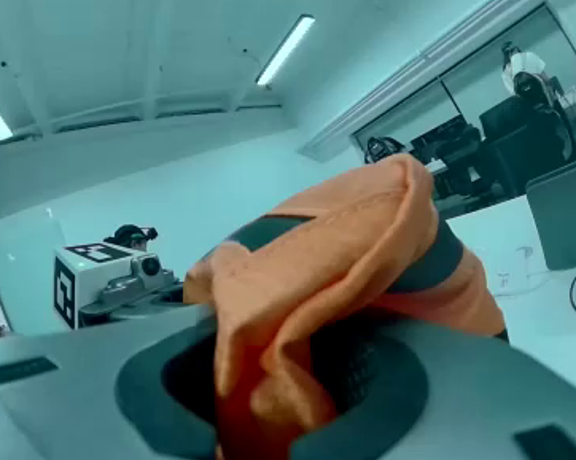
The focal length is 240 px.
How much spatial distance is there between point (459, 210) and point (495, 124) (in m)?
2.00

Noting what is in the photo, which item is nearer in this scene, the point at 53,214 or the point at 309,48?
the point at 53,214

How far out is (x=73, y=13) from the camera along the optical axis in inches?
44.59

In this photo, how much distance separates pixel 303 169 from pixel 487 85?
120.02 inches

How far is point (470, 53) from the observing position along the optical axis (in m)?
2.17

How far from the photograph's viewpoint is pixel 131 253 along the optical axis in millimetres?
223

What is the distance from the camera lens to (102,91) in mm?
2191

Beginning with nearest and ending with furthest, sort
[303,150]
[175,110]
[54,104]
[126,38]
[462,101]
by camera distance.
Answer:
[126,38]
[54,104]
[462,101]
[175,110]
[303,150]

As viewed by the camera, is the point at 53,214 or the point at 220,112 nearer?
the point at 53,214

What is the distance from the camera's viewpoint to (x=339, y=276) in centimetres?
8.0

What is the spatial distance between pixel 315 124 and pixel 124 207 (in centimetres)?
323.3

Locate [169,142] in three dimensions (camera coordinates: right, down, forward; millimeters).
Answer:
(-1713, -1199, 3053)

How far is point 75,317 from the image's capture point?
0.522 feet

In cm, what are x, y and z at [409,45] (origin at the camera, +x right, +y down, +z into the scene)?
(159.7, -222.1, 227.6)

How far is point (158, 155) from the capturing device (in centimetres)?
293.7

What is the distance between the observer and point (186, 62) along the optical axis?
7.897ft

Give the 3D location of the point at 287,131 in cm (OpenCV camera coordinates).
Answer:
(-0.3, -177.0, 409.1)

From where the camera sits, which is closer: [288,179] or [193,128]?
[193,128]

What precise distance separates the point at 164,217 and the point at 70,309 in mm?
2983

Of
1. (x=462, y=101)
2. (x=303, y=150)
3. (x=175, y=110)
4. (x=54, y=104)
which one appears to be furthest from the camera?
(x=303, y=150)

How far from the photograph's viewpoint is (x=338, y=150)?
411.2 centimetres

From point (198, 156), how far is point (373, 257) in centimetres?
355.0

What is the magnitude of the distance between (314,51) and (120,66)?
276.9 centimetres
